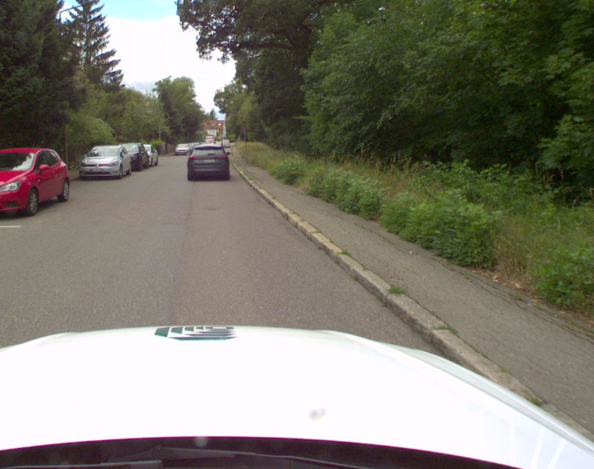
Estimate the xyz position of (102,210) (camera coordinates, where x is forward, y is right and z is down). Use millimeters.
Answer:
(10243, -4324, -460)

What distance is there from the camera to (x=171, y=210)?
410 inches

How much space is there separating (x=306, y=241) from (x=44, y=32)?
11.7 m

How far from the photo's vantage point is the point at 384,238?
7.55 meters

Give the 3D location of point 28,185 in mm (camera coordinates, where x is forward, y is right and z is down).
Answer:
(9155, -5537, -902)

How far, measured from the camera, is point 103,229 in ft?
26.3

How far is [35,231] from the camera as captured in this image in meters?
7.61

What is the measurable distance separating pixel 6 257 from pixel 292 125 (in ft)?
95.8

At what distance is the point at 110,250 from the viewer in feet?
21.4

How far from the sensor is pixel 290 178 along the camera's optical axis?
56.1ft

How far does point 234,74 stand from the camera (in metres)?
51.1

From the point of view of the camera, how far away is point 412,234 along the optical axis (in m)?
7.57

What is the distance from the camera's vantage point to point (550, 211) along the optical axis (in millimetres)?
7087

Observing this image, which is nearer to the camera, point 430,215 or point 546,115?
point 430,215

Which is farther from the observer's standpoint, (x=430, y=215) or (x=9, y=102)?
(x=9, y=102)

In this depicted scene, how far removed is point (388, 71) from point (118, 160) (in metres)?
11.2

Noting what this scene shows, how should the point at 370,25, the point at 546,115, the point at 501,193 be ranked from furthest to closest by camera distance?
the point at 370,25 → the point at 546,115 → the point at 501,193

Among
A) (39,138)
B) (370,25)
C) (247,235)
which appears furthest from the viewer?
(39,138)

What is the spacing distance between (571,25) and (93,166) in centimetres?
1627

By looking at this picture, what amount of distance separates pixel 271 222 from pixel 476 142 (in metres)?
7.22

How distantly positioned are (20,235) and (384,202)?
5.94m

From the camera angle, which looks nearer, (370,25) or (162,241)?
(162,241)

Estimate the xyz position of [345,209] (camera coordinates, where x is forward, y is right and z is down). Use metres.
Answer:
(10.43, 0.91, -0.54)
